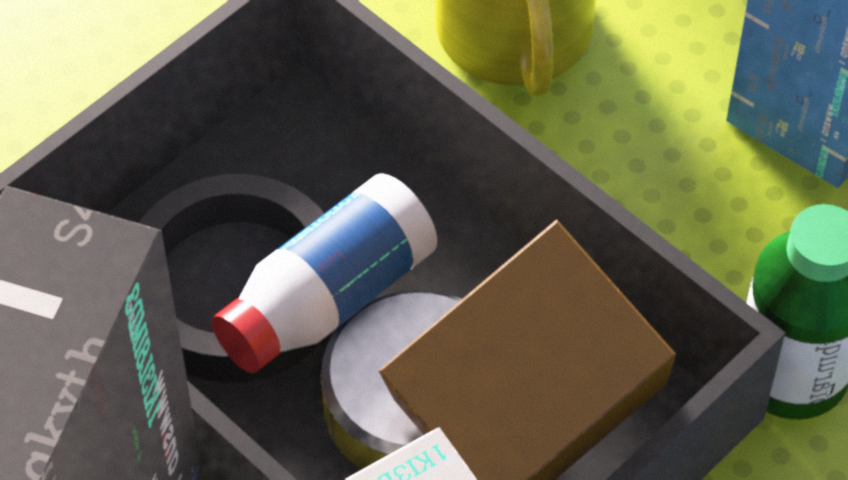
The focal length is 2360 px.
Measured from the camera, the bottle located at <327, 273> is 102.0 centimetres away.
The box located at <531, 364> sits 92.6 centimetres from the camera.
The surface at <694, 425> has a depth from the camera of 97.9 centimetres.
